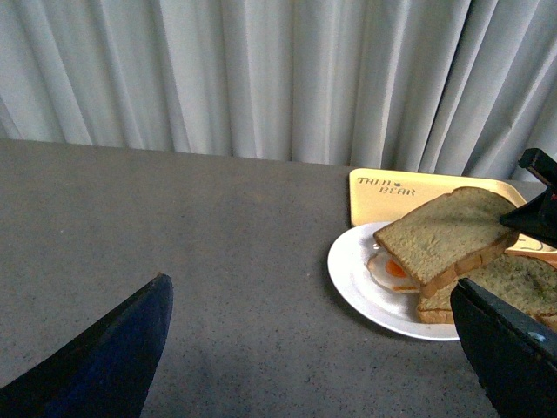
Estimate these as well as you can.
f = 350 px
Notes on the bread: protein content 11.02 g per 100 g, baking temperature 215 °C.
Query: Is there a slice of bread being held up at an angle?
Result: Yes, there is.
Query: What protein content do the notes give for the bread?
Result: The notes give a protein content of 11.02 g per 100 g.
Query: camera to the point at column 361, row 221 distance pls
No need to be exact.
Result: about 556 mm
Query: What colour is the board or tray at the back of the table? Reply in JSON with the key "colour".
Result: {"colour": "yellow"}
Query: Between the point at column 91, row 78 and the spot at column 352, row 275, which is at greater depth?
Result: the point at column 91, row 78
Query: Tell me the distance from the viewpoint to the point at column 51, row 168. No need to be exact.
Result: about 728 mm
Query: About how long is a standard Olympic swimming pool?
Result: A standard Olympic swimming pool is 50 metres long.
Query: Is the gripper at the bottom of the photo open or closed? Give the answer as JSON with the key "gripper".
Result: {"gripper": "open"}
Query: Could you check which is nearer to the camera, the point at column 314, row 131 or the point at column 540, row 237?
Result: the point at column 540, row 237
